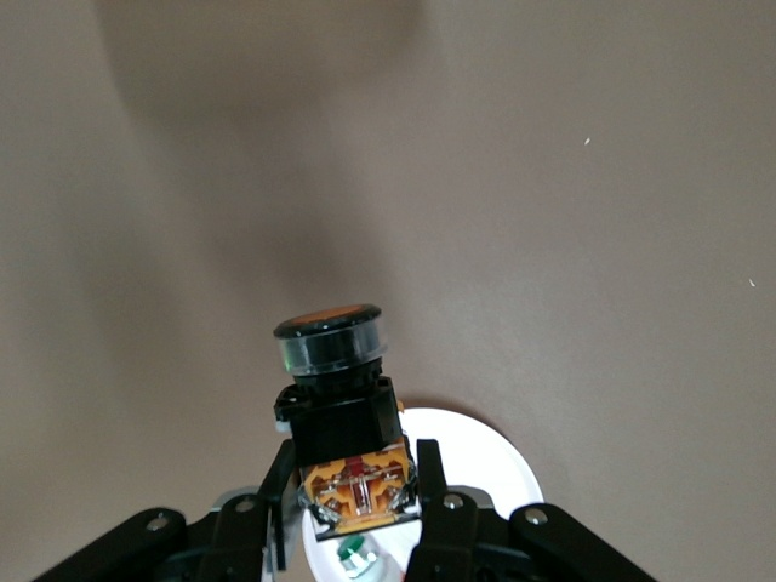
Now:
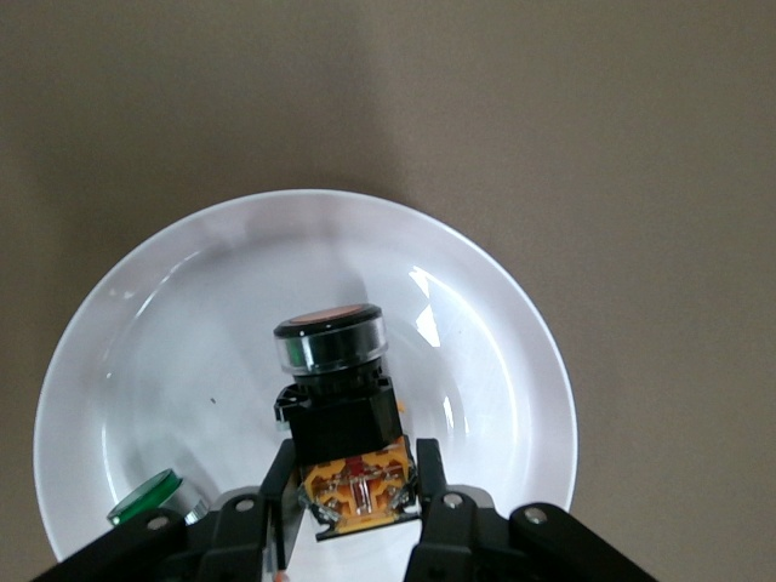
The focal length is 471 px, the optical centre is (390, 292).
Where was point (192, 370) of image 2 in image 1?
hidden
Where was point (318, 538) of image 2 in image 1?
moved
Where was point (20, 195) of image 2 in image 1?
hidden
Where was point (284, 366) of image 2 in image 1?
moved
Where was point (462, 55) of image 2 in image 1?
[477, 334]
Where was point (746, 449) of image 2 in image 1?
[645, 516]
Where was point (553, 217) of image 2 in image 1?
[528, 405]
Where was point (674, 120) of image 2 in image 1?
[584, 354]
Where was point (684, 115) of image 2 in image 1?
[589, 351]
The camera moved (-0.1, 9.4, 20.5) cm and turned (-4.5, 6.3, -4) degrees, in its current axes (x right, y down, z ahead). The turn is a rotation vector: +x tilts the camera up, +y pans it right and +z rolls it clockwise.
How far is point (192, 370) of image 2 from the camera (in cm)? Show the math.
Match in image 1: hidden, so can't triangulate
Depth by eye ≈ 16.9 cm
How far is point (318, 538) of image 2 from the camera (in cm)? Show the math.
Match in image 1: it moved, so can't triangulate
Depth by eye ≈ 14.2 cm
